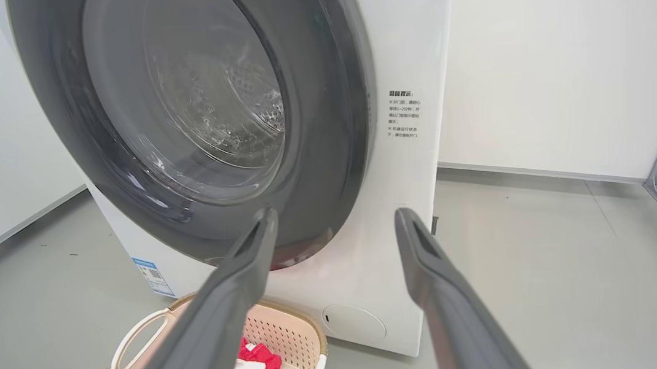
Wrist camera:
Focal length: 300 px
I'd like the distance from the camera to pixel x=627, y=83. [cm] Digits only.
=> 67.2
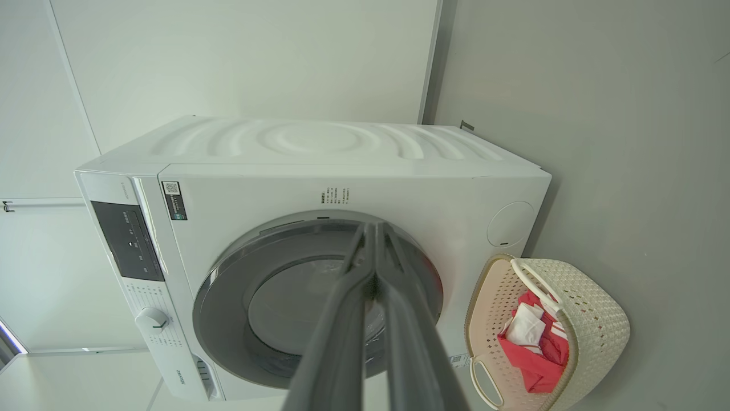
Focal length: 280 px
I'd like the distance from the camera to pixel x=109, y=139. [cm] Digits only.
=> 72.3
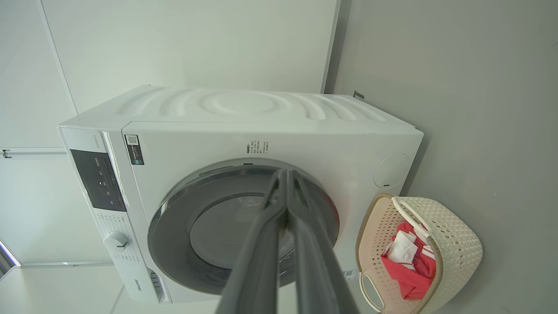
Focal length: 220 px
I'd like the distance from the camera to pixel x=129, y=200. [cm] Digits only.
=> 39.9
